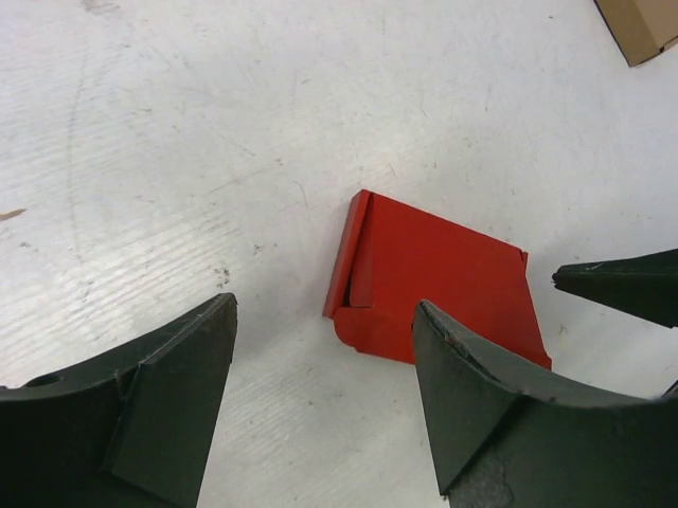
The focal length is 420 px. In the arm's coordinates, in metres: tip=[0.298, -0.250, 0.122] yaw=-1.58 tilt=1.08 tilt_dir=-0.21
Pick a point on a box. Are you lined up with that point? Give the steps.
Box: at (643, 25)
Going straight down, the gripper lands at: (267, 313)
Offset right in the picture ≈ 0.319 m
Offset up in the picture ≈ 0.256 m
Picture right, in the arm's axes = (cos(yaw), sin(yaw)) = (cos(-1.58), sin(-1.58)) = (-0.009, -1.000)
Picture up, in the arm's axes = (-sin(yaw), cos(yaw)) = (1.000, -0.009)
Move = offset right × picture right + offset up × picture up = 0.319 × (-0.009, -1.000) + 0.256 × (1.000, -0.009) = (0.253, -0.321) m
Target = tip + move = (0.298, -0.250) + (0.253, -0.321) = (0.551, -0.571) m
Distance to move = √(0.253² + (-0.321)²) = 0.409 m
Lined up (within 0.02 m)? 0.409 ≥ 0.02, so no
